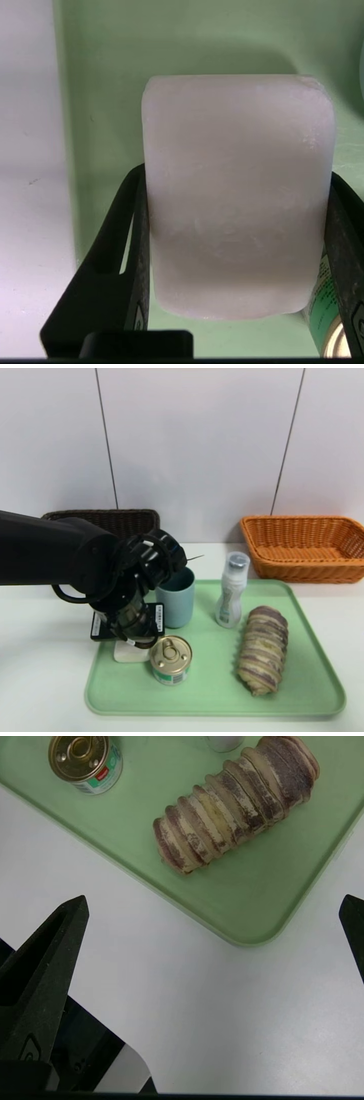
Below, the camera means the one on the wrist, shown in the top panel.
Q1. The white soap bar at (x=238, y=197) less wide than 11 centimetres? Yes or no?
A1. Yes.

